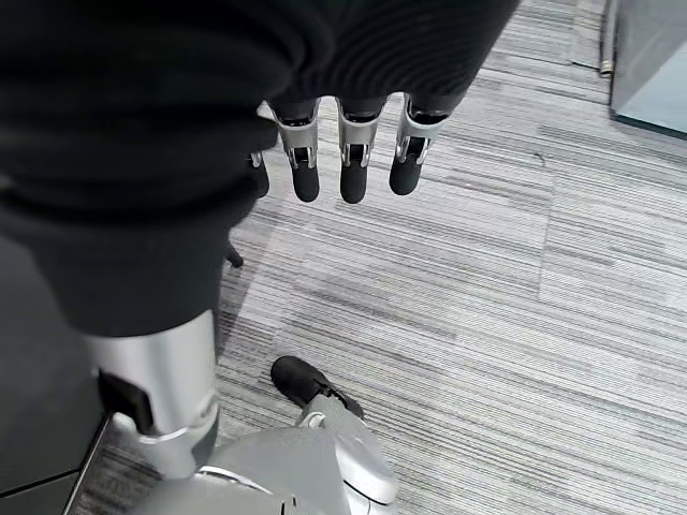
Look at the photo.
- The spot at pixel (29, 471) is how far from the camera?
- ~30.5 cm
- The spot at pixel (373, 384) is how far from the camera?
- ~59.2 cm
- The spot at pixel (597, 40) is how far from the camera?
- ~81.0 cm
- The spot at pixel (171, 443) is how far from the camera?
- ~9.1 cm
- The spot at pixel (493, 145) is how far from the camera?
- ~73.3 cm
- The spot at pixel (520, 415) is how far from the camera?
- ~56.2 cm
